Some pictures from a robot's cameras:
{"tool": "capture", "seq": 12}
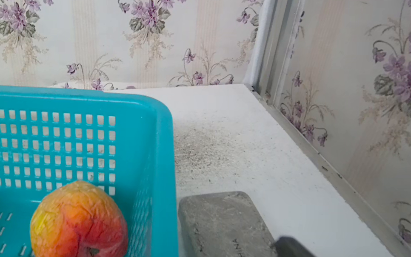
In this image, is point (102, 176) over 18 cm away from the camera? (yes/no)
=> Yes.
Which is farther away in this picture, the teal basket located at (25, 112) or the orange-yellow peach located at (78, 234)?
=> The teal basket.
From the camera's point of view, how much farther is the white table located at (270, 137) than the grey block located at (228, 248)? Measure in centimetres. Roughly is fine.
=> 17 cm.
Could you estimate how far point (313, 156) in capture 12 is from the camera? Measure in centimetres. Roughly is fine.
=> 48 cm.
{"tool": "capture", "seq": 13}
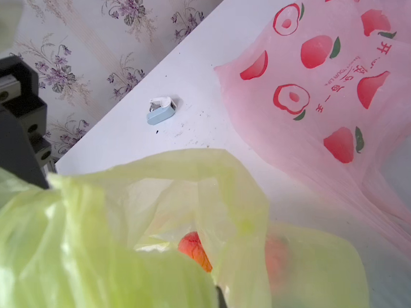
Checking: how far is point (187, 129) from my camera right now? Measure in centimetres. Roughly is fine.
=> 49 cm.
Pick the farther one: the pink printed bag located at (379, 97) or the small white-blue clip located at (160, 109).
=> The small white-blue clip.
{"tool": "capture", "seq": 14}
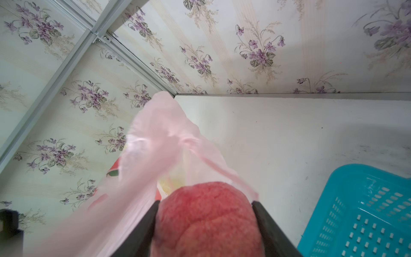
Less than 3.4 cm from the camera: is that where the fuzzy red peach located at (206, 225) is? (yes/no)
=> No.
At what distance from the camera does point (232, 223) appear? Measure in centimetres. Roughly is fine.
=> 7 cm.
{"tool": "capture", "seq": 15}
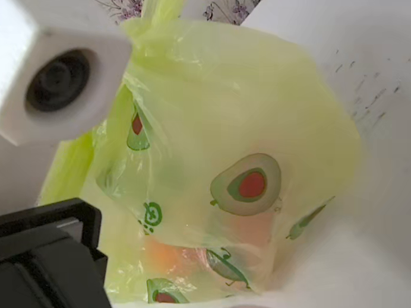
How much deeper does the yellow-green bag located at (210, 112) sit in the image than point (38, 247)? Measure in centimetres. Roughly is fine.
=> 16 cm.
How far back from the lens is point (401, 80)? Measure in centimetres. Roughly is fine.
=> 40 cm.
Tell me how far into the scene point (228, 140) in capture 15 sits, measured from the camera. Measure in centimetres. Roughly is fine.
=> 27 cm.
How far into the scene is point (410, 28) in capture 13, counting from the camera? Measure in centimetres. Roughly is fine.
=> 38 cm.
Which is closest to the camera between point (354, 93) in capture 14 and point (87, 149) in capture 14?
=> Point (354, 93) in capture 14.
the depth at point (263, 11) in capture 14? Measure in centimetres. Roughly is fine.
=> 29 cm.
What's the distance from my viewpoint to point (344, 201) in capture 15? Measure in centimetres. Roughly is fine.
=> 36 cm.
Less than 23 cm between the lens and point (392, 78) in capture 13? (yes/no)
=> No.
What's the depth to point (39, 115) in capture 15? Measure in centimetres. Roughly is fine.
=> 9 cm.
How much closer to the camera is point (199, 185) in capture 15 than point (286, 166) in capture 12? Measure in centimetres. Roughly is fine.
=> 11 cm.
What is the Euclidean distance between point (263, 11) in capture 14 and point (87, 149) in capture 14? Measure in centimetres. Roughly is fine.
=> 73 cm.
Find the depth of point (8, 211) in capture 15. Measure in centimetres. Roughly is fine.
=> 13 cm.
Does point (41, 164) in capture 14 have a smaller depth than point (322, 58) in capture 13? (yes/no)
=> No.
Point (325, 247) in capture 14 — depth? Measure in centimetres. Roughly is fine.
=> 23 cm.
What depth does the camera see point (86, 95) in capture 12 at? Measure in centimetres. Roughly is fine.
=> 25 cm.
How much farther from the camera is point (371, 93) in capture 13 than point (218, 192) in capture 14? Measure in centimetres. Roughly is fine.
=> 29 cm.
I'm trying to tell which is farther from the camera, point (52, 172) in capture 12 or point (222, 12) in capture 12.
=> Point (222, 12) in capture 12.
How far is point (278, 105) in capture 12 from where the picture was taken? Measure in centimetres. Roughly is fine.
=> 58 cm.
